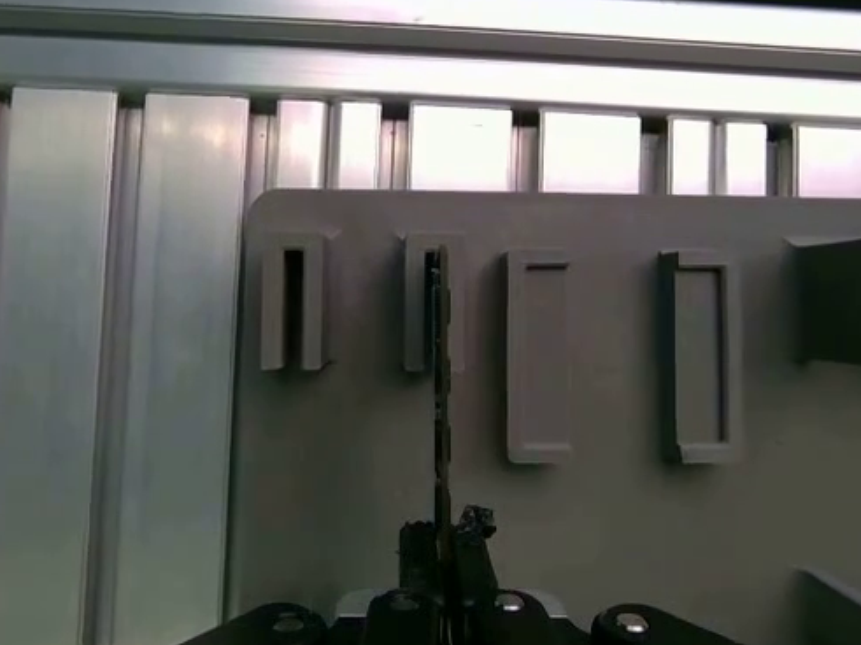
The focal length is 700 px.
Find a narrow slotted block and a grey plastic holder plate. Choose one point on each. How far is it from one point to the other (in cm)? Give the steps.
Narrow slotted block: at (535, 272), depth ≈ 19.2 cm
Grey plastic holder plate: at (605, 517), depth ≈ 19.9 cm
Gap across the image ≈ 7.4 cm
Depth gap = 19.9 - 19.2 = 0.7 cm
Distance = sqrt(gap across the image^2 + depth gap^2) = sqrt(7.4^2 + 0.7^2) = 7.4 cm
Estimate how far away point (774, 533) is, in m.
0.200
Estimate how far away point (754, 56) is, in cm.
21.4
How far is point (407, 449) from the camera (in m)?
0.198
